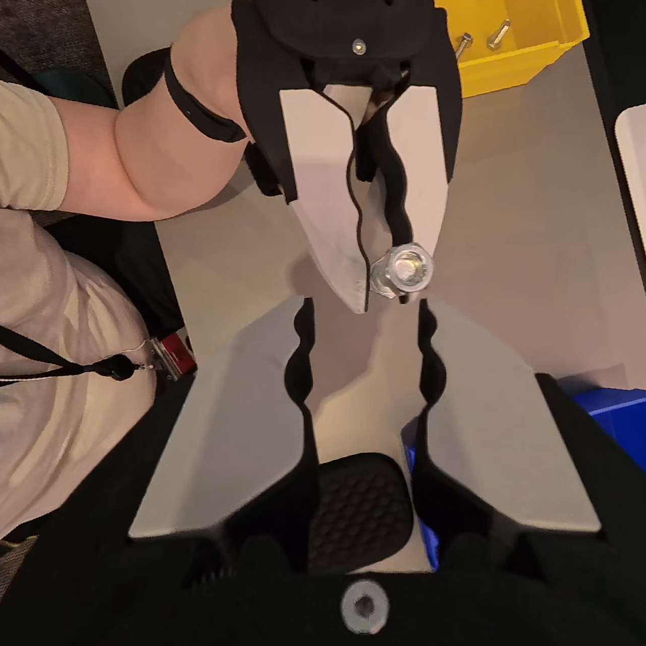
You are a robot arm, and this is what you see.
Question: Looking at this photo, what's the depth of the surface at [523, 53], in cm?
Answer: 38.9 centimeters

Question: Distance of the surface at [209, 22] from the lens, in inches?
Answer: 8.6 inches

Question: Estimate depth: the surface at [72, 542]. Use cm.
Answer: 6.6 centimeters

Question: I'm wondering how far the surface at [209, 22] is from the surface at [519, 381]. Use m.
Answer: 0.236 meters

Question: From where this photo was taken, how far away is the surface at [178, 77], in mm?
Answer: 260 millimeters

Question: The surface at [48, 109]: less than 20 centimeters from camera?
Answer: no

